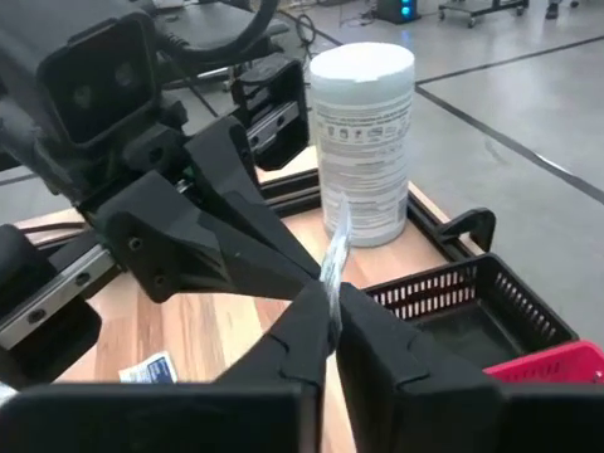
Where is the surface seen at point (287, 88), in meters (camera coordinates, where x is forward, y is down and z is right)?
(0.213, -0.072, -0.008)

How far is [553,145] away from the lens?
222.7cm

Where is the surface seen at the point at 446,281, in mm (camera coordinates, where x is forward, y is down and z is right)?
(404, 54, 141)

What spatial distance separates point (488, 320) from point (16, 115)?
1.349ft

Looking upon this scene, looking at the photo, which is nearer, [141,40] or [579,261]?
[141,40]

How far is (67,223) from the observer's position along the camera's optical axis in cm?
60.5

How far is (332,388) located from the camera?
1.206 feet

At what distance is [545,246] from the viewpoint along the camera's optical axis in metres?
1.66

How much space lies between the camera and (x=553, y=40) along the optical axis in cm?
347.2

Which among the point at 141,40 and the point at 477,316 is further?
the point at 477,316

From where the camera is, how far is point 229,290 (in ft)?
0.54

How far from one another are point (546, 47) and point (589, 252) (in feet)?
8.32

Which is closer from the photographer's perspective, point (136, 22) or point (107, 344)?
point (136, 22)

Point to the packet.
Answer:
(332,267)

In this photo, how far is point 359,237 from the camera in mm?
497

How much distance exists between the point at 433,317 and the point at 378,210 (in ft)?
0.44

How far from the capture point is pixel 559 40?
345.6 centimetres

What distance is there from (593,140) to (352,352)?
2.68 meters
